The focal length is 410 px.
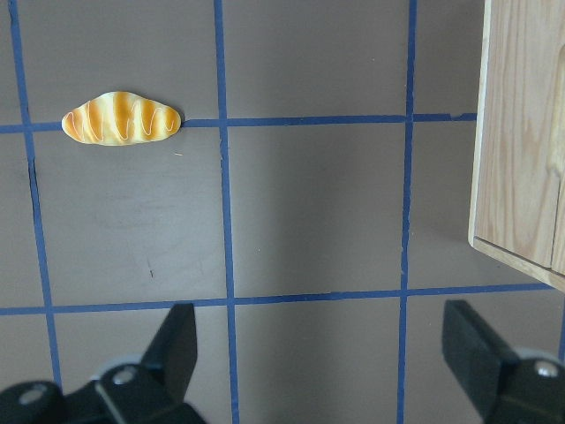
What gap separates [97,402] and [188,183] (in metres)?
0.45

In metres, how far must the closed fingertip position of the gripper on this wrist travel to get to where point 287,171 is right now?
0.39

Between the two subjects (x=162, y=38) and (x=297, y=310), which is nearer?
(x=162, y=38)

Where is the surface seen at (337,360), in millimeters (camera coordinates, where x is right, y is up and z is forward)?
(68, -212, 584)

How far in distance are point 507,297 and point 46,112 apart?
65.7 cm

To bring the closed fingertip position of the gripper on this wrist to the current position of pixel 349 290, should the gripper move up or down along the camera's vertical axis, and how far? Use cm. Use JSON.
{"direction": "down", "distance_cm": 7.0}

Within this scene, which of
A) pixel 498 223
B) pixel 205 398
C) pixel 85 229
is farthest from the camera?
pixel 205 398

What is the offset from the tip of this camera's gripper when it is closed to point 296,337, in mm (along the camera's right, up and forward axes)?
(-3, -138, 415)

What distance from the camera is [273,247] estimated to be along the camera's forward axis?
550 mm

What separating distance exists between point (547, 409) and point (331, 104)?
0.47 metres

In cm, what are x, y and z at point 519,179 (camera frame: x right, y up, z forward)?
(24.9, 3.4, 44.8)

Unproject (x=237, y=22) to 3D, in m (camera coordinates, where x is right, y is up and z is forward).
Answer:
(-0.063, 0.227, 0.499)

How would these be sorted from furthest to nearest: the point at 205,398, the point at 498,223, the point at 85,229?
the point at 205,398 > the point at 85,229 > the point at 498,223

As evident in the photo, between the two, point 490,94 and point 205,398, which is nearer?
point 490,94

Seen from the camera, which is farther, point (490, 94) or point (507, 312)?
point (507, 312)

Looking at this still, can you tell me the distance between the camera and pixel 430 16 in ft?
1.68

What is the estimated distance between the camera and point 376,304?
0.57 meters

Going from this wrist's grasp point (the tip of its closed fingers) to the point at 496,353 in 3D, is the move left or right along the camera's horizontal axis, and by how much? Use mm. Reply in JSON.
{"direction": "right", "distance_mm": 43}

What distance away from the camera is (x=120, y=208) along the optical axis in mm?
528

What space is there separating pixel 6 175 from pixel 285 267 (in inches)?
14.55

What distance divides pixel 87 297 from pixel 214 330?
0.565 ft

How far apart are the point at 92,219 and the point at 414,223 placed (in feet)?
1.38

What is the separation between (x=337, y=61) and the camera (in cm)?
51.4

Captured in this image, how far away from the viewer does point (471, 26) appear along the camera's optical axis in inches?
20.39

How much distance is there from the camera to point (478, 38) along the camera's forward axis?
1.710ft

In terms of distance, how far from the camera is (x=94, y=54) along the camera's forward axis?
1.622 ft

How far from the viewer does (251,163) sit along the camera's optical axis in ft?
1.74
